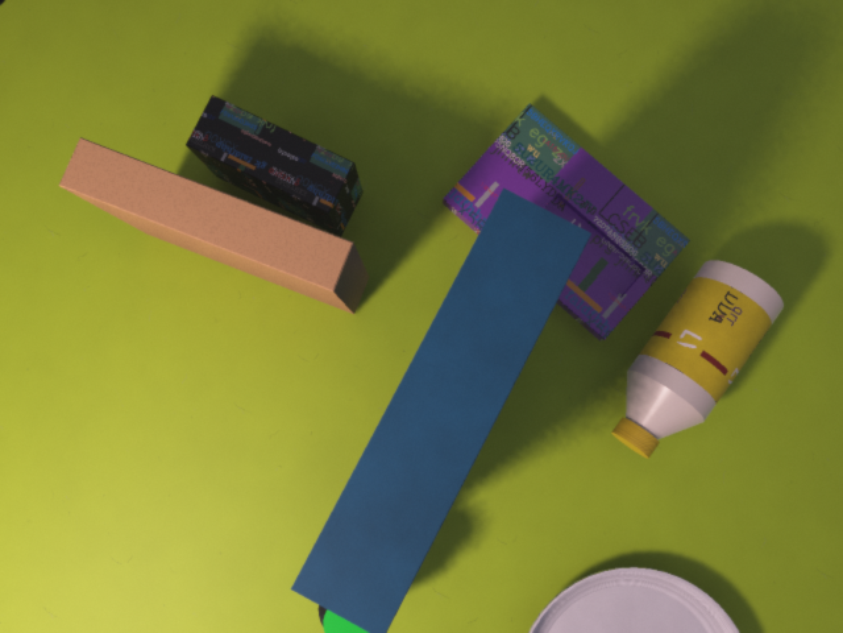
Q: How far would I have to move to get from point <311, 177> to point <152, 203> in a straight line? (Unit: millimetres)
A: about 105 mm
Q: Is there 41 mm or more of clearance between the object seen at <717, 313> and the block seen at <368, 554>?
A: yes
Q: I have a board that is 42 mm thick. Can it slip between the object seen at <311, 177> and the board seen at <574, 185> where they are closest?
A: yes
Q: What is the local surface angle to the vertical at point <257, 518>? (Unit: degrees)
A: about 90 degrees
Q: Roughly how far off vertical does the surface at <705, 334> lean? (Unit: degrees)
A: about 71 degrees
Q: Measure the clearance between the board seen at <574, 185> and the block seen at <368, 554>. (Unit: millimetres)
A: about 8 mm
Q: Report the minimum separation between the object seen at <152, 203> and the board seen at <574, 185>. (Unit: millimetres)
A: about 79 mm
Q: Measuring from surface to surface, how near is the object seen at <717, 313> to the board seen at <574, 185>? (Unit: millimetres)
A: about 19 mm
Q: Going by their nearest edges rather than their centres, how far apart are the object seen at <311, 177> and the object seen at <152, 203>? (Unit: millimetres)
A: about 21 mm
